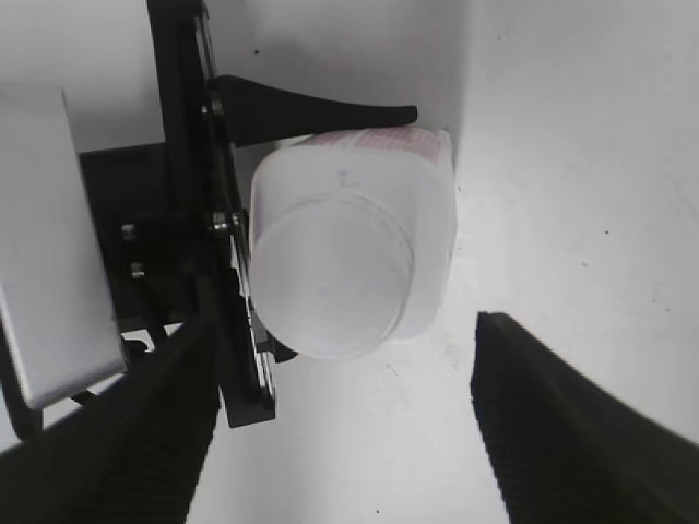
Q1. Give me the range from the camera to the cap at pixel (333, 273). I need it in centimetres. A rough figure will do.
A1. Somewhere near 12 cm.

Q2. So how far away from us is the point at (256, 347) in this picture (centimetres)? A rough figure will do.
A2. I'd estimate 21 cm.

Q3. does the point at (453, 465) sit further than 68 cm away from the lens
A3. no

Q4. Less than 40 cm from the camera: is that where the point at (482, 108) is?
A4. yes

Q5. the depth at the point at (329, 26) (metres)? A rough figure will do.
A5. Roughly 0.22 m from the viewpoint.

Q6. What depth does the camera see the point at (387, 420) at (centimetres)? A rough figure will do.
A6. Maybe 28 cm.

